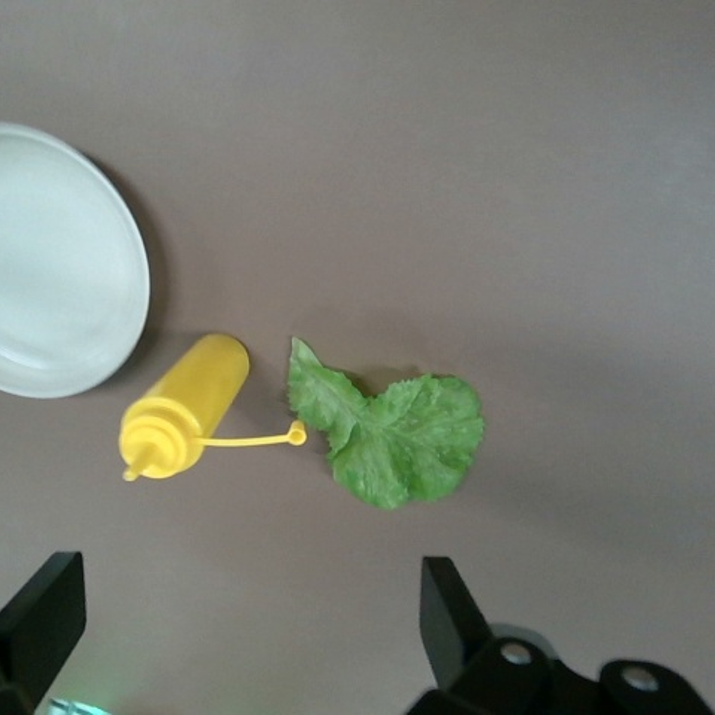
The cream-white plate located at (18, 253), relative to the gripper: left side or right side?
Left.
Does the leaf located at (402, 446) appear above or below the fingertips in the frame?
Above.
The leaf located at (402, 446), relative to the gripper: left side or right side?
Right.
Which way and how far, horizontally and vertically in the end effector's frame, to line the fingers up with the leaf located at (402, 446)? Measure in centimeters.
Right: 9.4 centimeters / down: 3.6 centimeters.
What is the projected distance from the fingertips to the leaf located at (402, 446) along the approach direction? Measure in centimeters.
About 26.7 centimeters.
